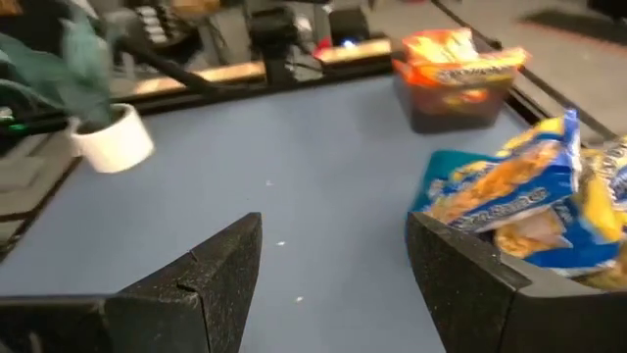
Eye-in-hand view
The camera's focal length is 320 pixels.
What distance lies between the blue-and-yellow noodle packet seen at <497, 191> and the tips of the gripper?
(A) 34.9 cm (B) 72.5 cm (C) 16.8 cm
C
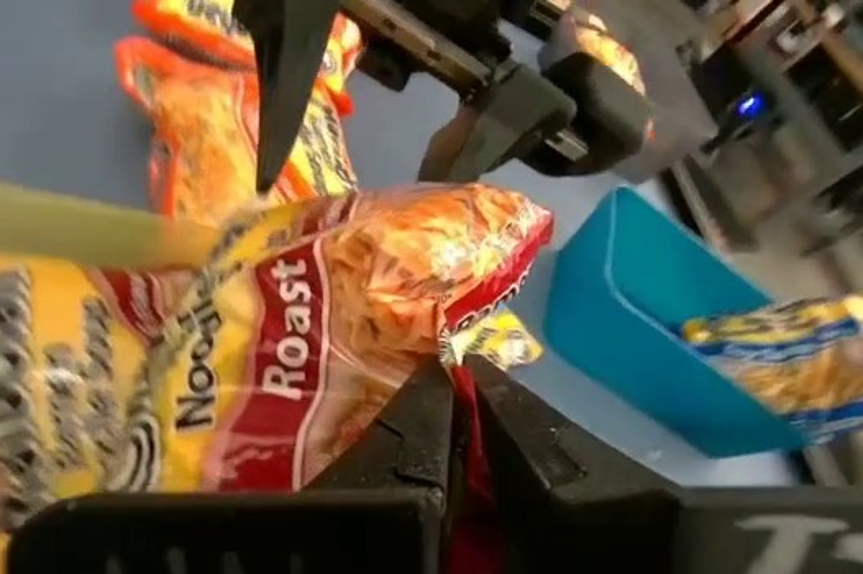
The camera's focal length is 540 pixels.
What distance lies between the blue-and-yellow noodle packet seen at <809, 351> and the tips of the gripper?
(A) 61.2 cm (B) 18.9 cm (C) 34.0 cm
C
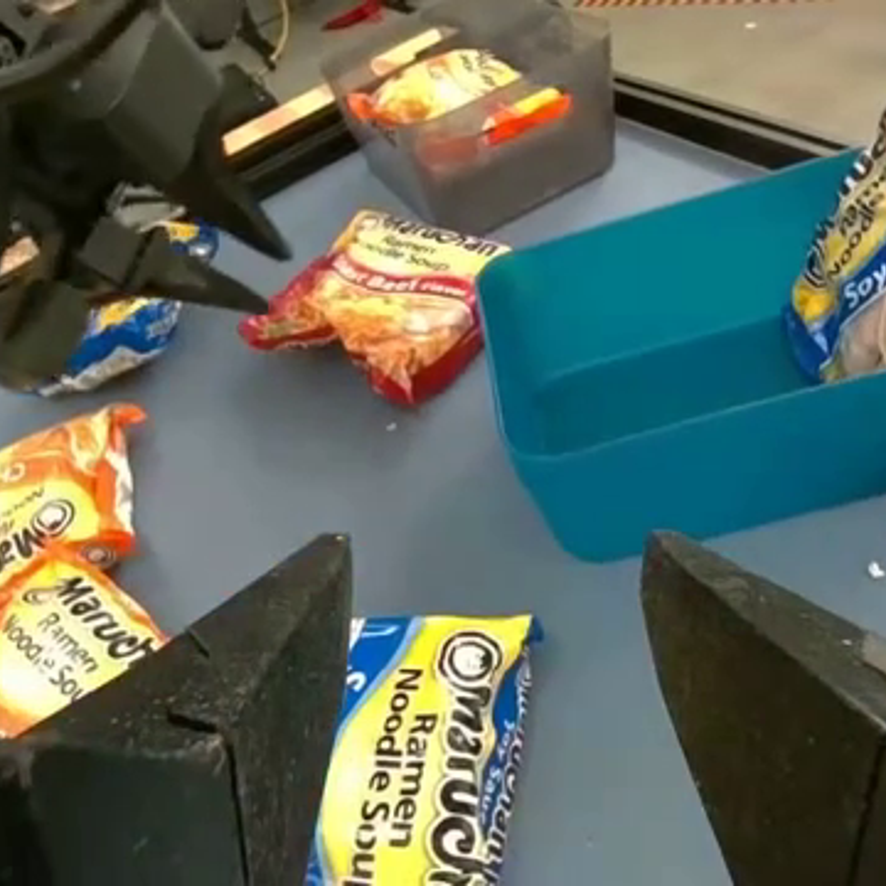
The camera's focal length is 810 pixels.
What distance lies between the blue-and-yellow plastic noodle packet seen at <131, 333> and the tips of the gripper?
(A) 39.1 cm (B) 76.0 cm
A
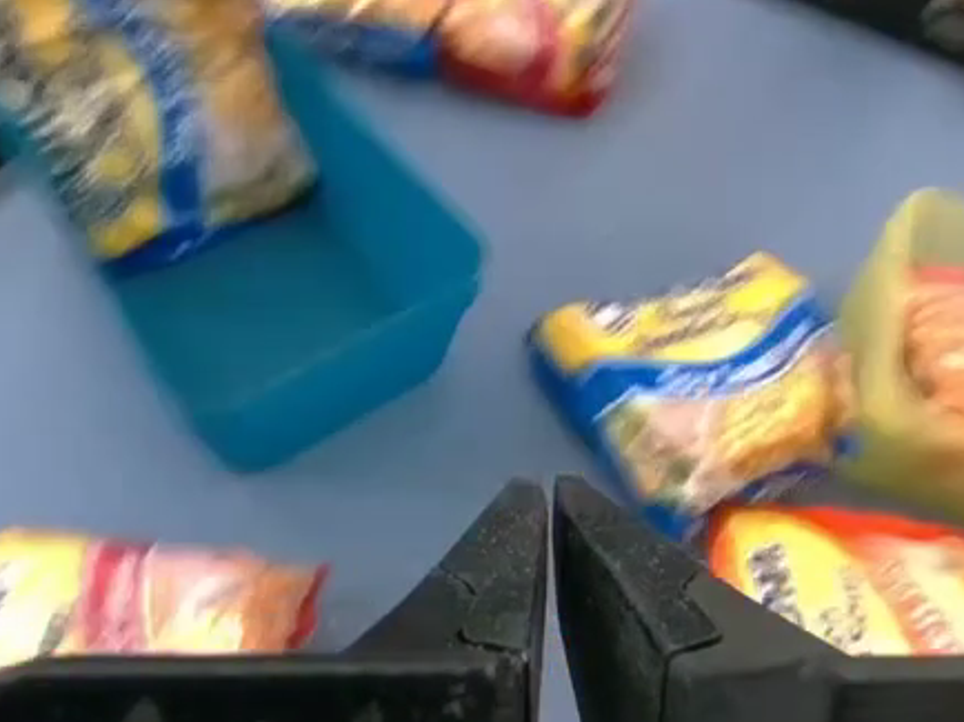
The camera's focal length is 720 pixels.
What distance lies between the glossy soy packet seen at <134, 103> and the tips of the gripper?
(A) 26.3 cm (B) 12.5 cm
A
